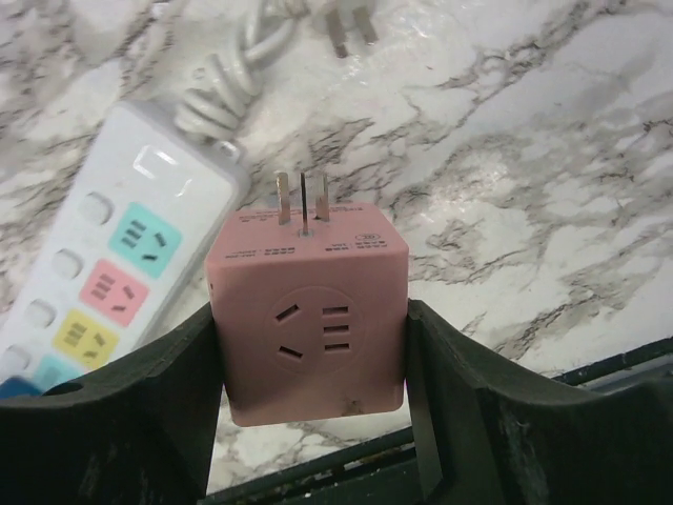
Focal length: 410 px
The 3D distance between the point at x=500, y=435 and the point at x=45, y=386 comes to 30.9 centimetres.
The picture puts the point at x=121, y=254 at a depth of 23.7 centimetres.
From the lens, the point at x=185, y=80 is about 23.2 centimetres away.
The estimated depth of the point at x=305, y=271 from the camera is 11.6 centimetres.
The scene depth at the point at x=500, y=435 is 6.5 centimetres.
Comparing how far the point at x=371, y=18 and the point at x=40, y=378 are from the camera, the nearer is the point at x=371, y=18.
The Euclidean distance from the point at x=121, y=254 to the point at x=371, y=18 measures 19.1 centimetres.
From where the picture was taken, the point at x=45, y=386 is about 27.2 centimetres away.
